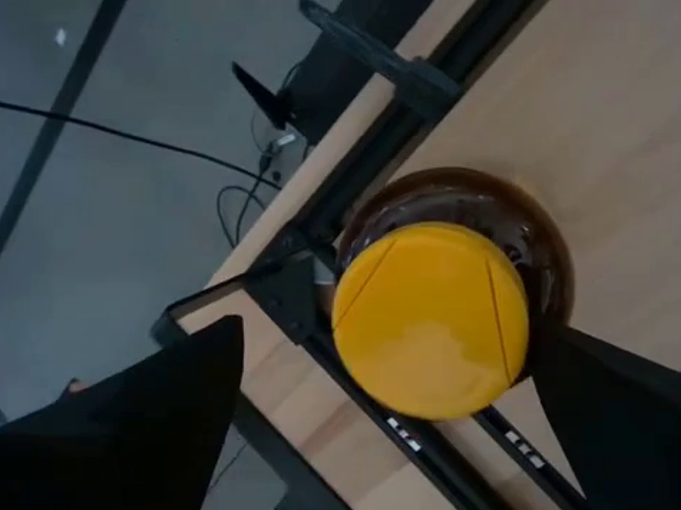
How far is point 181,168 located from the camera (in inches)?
55.01

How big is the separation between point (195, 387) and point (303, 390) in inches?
10.80

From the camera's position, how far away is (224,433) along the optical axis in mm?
93

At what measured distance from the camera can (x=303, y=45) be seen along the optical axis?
1177 mm

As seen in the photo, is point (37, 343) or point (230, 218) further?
point (37, 343)

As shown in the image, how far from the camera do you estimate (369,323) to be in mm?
108

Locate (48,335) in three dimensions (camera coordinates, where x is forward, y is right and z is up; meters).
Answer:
(1.795, -1.120, -0.311)

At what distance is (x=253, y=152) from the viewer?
4.258 ft

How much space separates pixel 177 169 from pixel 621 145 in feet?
4.486

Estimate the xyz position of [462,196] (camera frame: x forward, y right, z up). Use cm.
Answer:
(12.5, 3.3, 1.6)

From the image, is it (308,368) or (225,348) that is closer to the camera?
(225,348)

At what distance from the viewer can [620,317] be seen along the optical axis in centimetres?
21.1

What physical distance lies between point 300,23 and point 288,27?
3.4cm

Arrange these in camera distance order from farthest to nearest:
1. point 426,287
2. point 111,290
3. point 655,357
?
point 111,290 → point 655,357 → point 426,287

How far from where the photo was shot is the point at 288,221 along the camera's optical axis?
29.5 cm

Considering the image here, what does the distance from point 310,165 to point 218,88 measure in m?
1.124

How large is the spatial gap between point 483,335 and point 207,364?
0.191 ft

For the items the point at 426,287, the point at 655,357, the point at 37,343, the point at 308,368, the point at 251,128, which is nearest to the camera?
the point at 426,287

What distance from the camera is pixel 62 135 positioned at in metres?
1.542

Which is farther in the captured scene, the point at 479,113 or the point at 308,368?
the point at 308,368

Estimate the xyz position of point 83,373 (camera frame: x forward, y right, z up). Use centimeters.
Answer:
(176.5, -96.8, -44.7)

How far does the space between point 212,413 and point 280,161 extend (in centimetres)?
122.6

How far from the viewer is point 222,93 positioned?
129.4 cm
